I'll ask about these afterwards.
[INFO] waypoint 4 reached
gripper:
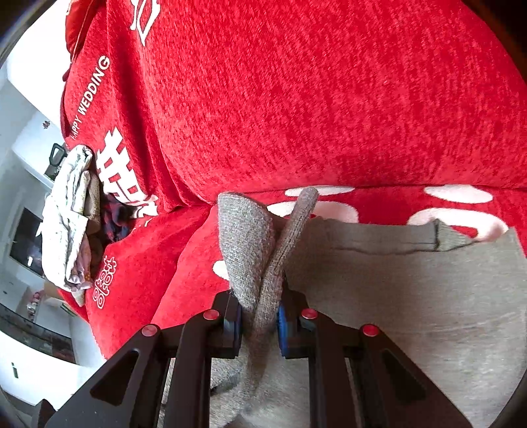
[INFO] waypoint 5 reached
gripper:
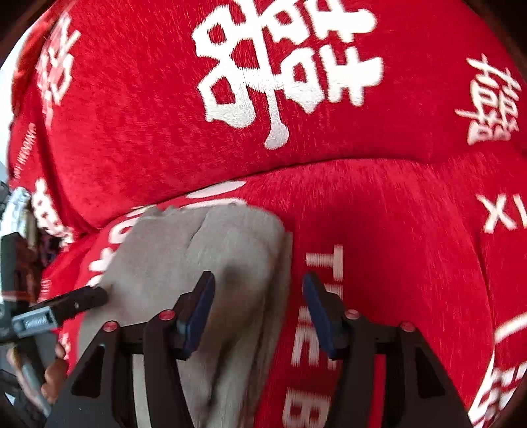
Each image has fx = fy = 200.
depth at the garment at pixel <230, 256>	15.1 cm
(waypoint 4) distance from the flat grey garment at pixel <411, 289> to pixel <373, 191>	12.5 cm
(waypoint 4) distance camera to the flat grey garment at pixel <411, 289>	12.6 cm
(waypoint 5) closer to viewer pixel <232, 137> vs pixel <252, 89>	pixel <252, 89>
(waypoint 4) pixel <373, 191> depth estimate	21.0 cm
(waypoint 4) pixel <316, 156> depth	18.1 cm
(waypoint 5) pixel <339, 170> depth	23.0 cm
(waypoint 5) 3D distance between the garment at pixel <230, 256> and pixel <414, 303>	15.2 cm
